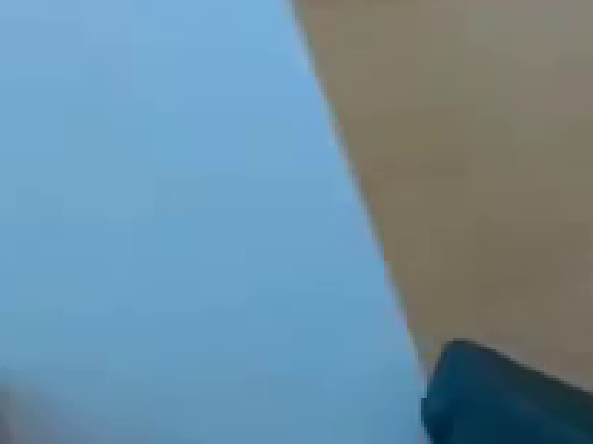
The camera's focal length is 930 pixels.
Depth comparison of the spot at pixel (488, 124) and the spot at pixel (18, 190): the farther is the spot at pixel (488, 124).
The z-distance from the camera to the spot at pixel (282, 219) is 12.1 centimeters.
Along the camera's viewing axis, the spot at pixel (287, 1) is 13.3 centimeters out.
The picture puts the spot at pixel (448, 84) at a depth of 14.2 centimeters.
